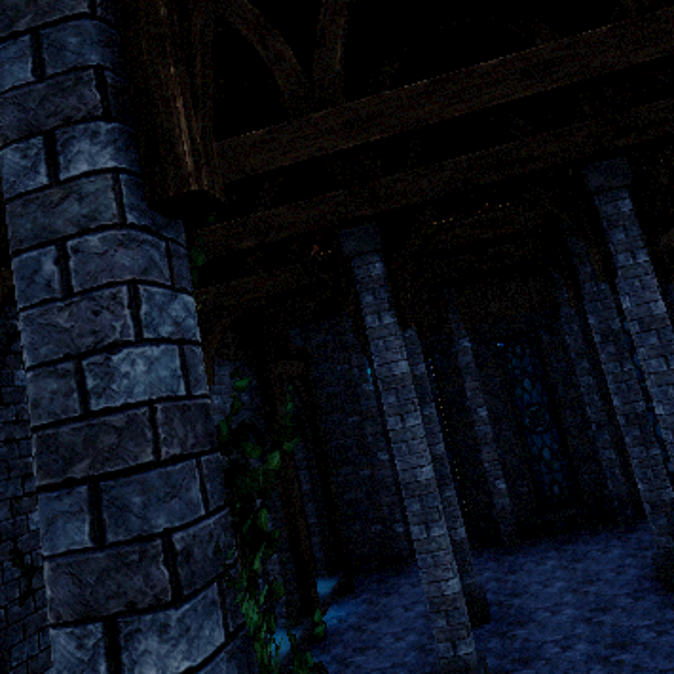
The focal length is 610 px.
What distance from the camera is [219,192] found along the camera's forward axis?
7.34 ft

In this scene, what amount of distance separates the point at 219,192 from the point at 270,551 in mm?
1354

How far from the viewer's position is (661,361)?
8768 millimetres

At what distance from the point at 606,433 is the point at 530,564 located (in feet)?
13.2

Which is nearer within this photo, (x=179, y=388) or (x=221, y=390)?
(x=179, y=388)

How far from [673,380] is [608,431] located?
7.92m

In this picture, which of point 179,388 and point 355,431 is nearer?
point 179,388

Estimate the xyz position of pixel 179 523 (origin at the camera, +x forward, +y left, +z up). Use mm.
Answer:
(1977, 481, -561)

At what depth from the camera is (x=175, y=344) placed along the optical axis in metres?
2.17

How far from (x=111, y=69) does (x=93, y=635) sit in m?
1.85

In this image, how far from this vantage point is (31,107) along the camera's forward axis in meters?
2.12

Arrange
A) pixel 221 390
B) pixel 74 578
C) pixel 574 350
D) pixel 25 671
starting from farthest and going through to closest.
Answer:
pixel 574 350 → pixel 221 390 → pixel 25 671 → pixel 74 578

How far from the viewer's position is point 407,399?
957cm

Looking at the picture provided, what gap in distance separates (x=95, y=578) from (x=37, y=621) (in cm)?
547

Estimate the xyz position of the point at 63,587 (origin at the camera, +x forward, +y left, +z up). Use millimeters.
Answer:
(1980, 823, -745)

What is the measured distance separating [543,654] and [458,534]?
2.55 meters

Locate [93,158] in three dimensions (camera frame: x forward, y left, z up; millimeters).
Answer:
(2063, 824, 618)

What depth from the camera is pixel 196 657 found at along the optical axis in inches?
75.6

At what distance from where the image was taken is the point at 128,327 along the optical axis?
2008 millimetres

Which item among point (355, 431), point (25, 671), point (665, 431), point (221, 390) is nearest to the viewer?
point (25, 671)

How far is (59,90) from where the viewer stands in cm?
210

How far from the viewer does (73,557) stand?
198 cm
